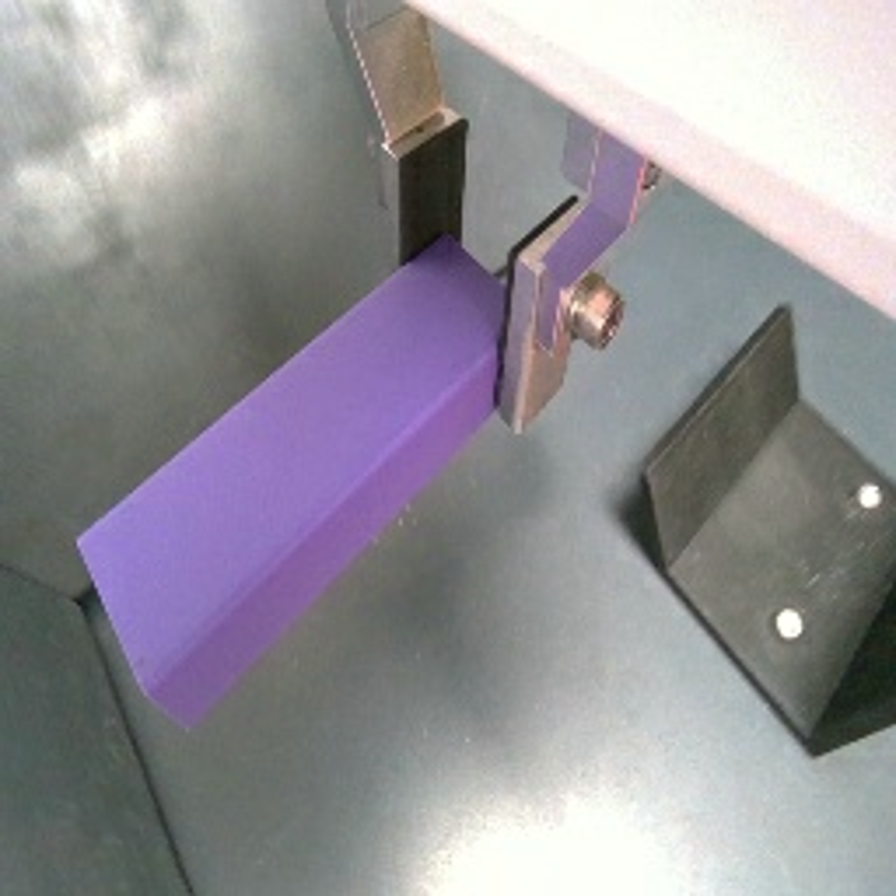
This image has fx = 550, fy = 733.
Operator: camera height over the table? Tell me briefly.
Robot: The camera is 22.5 cm above the table.
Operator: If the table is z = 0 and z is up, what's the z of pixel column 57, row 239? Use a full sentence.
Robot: Measured up from the table, pixel column 57, row 239 is at 7.6 cm.
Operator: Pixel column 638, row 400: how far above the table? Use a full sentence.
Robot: Relative to the table, the height of pixel column 638, row 400 is 0.0 cm.
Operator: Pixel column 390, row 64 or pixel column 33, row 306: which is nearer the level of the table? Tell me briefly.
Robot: The one that's lower is pixel column 33, row 306.
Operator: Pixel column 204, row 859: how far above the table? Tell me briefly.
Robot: Pixel column 204, row 859 is 0.0 cm above the table.
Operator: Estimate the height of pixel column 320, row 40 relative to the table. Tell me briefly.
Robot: Pixel column 320, row 40 is 8.9 cm above the table.
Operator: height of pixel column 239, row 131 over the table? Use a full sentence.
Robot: Measured up from the table, pixel column 239, row 131 is at 7.9 cm.
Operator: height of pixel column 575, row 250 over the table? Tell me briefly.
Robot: Pixel column 575, row 250 is 14.0 cm above the table.
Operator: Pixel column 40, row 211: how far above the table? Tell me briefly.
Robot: Pixel column 40, row 211 is 8.2 cm above the table.
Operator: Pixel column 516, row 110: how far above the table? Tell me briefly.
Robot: Pixel column 516, row 110 is 4.8 cm above the table.
